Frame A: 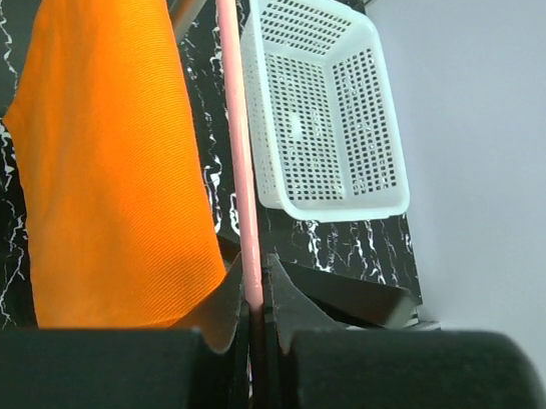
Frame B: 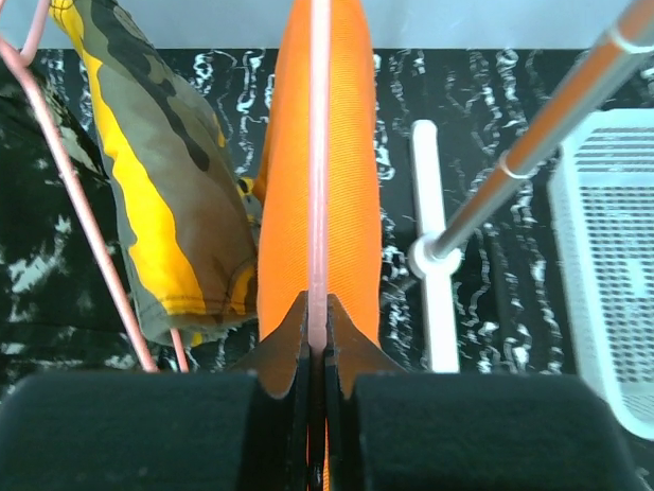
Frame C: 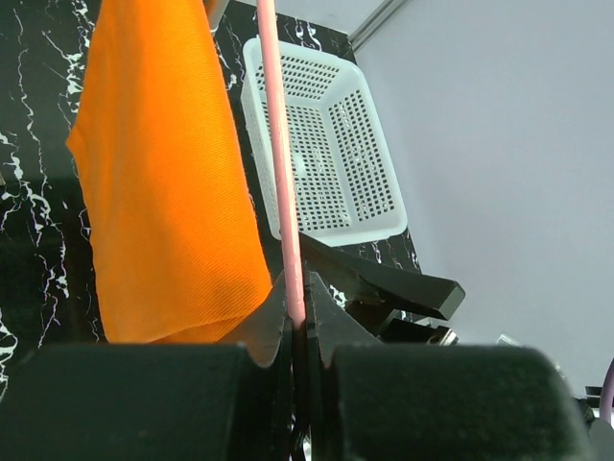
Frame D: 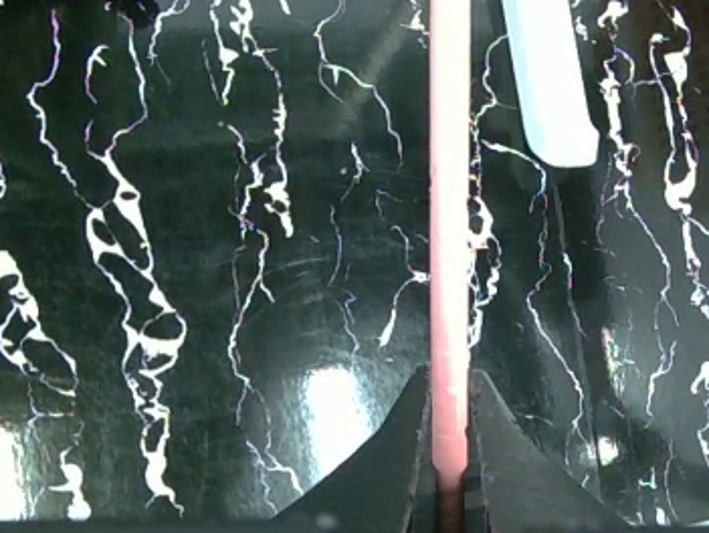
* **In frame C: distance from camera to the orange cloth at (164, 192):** 7.3 inches.
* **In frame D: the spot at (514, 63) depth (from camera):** 16.4 inches.
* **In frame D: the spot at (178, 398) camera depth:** 14.2 inches.
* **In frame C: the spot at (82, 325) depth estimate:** 17.4 inches.
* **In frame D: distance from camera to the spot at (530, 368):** 15.4 inches.
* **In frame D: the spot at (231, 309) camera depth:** 14.6 inches.
